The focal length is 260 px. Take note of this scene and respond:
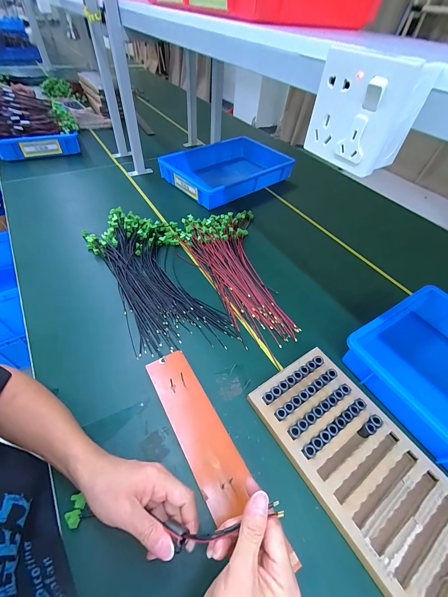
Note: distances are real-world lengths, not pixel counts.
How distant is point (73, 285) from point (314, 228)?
0.72m

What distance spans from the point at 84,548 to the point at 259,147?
49.15 inches

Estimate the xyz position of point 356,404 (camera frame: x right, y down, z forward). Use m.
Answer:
(0.222, 0.178, 0.430)

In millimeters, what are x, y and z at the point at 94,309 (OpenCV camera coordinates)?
(-282, 23, 560)

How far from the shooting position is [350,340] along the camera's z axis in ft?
1.51

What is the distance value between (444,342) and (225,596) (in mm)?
615

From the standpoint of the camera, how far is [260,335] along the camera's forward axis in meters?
0.54

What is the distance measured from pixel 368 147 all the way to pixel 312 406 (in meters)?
0.37

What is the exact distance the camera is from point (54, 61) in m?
1.39

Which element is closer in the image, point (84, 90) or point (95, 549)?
point (95, 549)

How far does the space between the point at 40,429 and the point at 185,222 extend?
57.9 centimetres

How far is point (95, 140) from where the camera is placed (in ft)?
3.22

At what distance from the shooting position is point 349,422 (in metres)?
0.41

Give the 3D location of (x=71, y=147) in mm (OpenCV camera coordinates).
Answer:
(-531, -524, 892)

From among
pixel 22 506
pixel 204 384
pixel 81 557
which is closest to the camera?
pixel 22 506

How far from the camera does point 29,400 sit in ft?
1.15

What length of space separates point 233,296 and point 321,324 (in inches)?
8.60

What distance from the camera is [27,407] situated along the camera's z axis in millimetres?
340

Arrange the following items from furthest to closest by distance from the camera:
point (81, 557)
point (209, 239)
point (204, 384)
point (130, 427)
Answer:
point (209, 239) → point (204, 384) → point (130, 427) → point (81, 557)

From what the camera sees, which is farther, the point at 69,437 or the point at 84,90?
the point at 84,90

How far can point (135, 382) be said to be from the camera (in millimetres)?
460

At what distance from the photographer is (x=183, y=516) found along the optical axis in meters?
0.29
